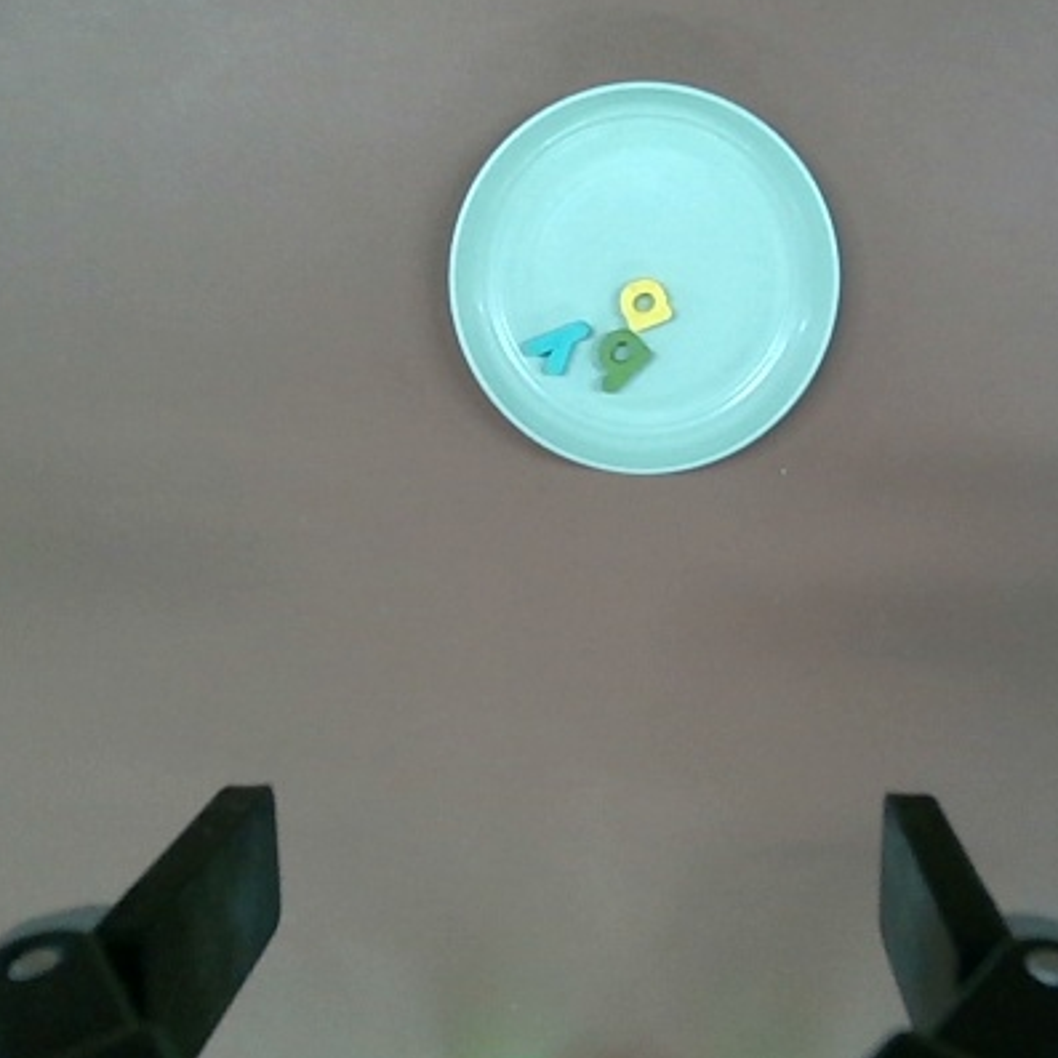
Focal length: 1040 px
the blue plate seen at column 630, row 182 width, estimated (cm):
19.7
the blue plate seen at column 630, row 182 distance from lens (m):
0.533
